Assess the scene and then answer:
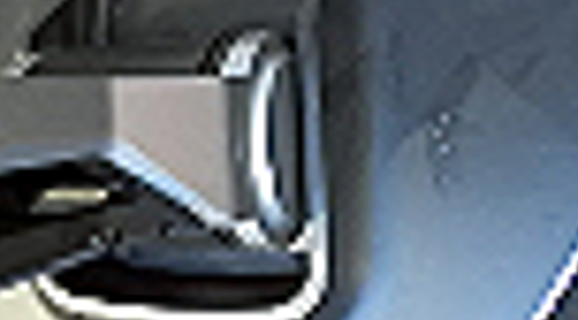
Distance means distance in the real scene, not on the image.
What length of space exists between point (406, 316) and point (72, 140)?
0.238m

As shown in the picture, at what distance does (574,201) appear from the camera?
1.224 ft

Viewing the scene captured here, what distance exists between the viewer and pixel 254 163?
35.2 centimetres

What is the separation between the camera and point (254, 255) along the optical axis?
48.3 cm

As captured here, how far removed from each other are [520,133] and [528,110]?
0.014 m

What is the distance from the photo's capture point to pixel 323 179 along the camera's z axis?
39.9 cm

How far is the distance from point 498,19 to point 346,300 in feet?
0.645

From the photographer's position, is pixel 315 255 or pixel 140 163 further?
pixel 315 255

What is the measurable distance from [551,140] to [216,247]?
0.802ft

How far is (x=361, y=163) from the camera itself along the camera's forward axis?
0.417 metres

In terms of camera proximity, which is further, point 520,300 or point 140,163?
point 520,300

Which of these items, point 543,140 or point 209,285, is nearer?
point 543,140

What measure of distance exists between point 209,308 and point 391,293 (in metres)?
0.120

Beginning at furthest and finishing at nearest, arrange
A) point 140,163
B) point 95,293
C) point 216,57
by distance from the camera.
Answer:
point 95,293 > point 216,57 > point 140,163

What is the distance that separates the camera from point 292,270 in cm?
47.3

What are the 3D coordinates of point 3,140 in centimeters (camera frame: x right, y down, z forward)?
(-9.7, -0.7, 23.1)

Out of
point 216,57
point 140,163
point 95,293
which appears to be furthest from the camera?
point 95,293

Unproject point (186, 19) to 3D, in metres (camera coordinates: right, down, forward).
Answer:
(-0.075, -0.105, 0.491)

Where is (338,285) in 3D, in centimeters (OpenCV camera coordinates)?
(3.2, 7.9, 42.1)

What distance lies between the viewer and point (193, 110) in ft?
1.033

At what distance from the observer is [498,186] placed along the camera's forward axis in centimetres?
38.8

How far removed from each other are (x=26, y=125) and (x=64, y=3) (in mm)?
287

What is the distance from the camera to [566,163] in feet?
1.229
